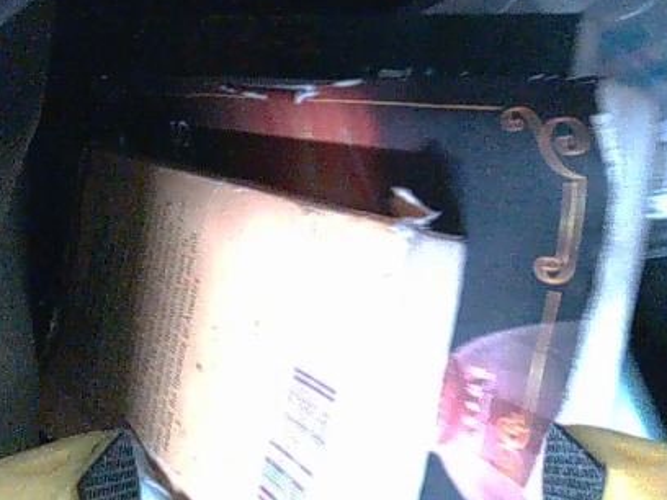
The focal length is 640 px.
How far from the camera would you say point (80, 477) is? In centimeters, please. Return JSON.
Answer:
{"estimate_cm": 7.8}
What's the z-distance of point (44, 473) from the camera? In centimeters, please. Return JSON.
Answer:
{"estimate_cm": 7.8}
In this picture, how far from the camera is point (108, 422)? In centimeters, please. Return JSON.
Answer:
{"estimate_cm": 18.6}
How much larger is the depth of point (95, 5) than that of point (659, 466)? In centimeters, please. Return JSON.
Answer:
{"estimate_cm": 11.3}
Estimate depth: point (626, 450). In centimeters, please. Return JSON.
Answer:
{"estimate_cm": 8.2}
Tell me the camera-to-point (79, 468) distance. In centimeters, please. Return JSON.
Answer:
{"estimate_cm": 7.9}
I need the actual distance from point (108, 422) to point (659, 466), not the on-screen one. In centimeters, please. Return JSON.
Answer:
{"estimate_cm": 15.2}
